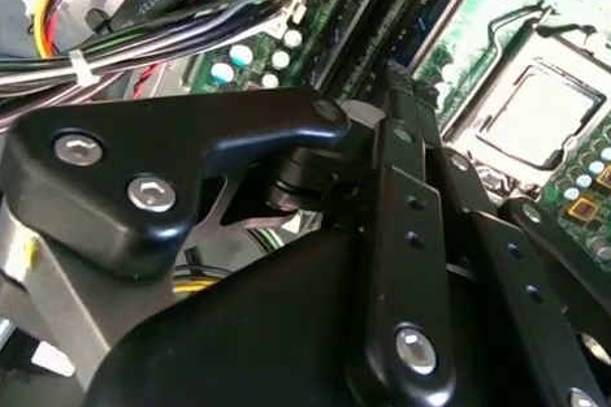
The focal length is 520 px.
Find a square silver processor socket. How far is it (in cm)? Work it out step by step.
Location: (549, 92)
Edge pixels: (489, 165), (584, 52)
Size in pixels = sqrt((584 - 489)^2 + (165 - 52)^2) = 148 px
Real size ≈ 5.4 cm
Depth = focal length * real size / size in pixels = 520 * 5.4 / 148 = 19.0 cm
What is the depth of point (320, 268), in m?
0.077
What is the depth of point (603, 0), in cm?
17.6
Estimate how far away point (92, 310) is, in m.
0.063
